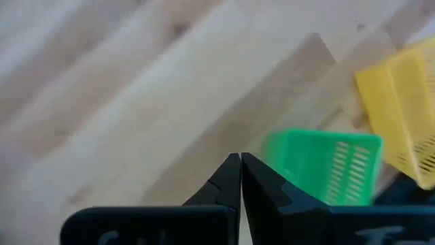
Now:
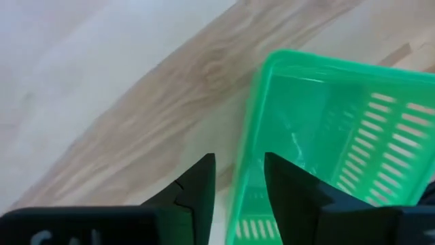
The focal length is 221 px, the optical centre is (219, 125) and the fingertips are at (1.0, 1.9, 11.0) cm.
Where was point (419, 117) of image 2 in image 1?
[362, 154]
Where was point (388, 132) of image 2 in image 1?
[348, 164]
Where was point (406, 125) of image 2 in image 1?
[356, 159]
